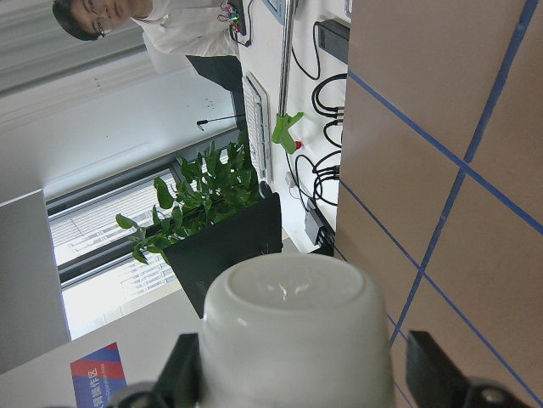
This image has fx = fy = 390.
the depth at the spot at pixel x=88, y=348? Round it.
95 in
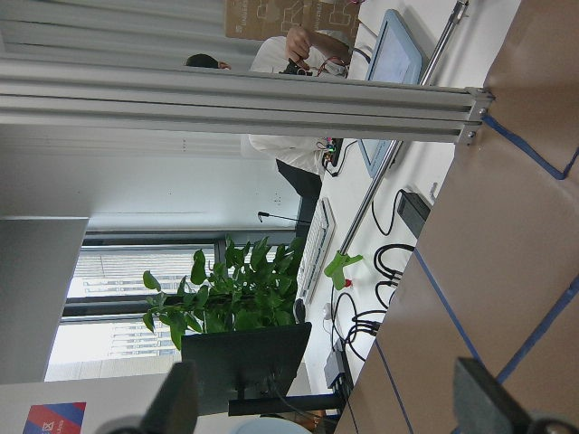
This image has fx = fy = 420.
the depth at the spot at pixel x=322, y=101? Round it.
18 in
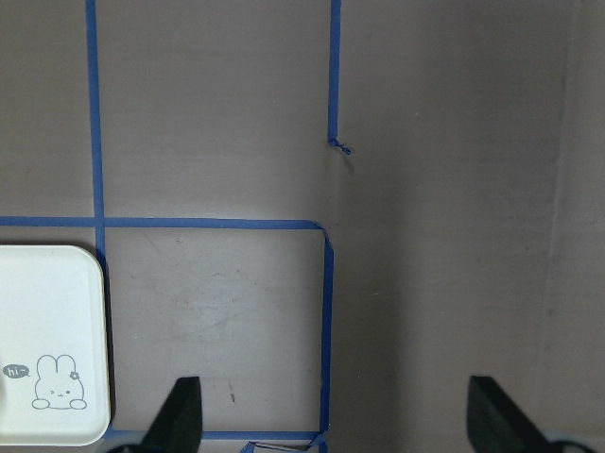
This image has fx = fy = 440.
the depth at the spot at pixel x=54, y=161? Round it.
17 in
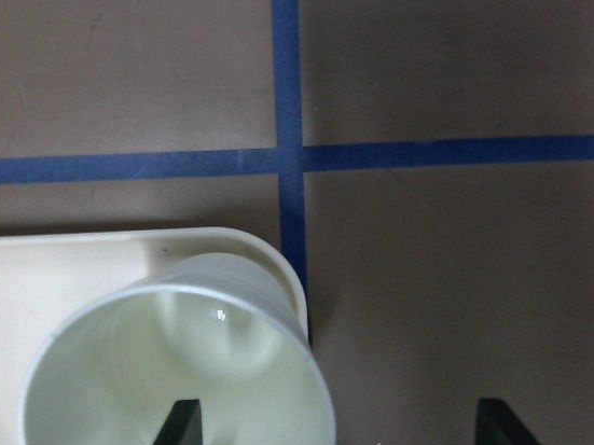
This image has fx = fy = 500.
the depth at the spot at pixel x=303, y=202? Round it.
8 in
